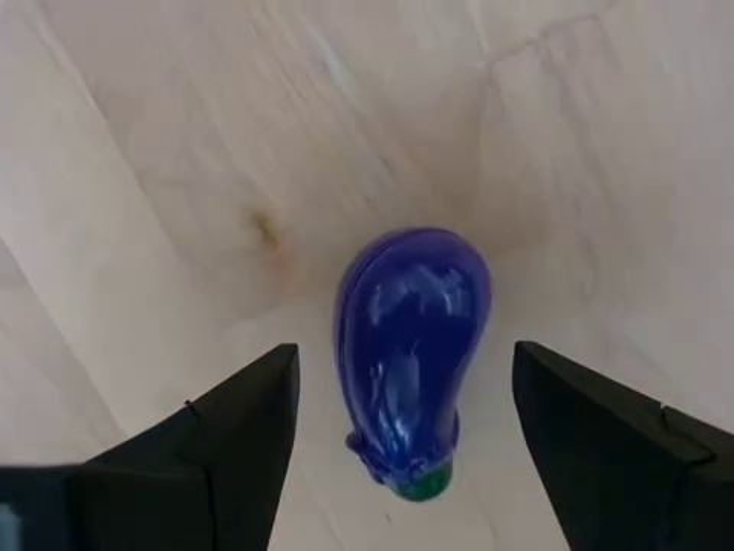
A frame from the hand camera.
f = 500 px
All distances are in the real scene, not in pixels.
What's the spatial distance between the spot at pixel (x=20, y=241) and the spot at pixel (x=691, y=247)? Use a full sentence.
The vector from the spot at pixel (x=20, y=241) to the spot at pixel (x=691, y=247) has a length of 7.1 inches.
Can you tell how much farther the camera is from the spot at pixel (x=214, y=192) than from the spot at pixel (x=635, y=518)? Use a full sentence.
The depth of the spot at pixel (x=214, y=192) minus the depth of the spot at pixel (x=635, y=518) comes out to 2.5 inches.
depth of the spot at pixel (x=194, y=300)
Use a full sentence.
From where the picture was taken, the spot at pixel (x=194, y=300) is about 5.5 inches away.
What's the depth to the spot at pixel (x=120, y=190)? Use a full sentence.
From the lens, the spot at pixel (x=120, y=190) is about 5.2 inches away.
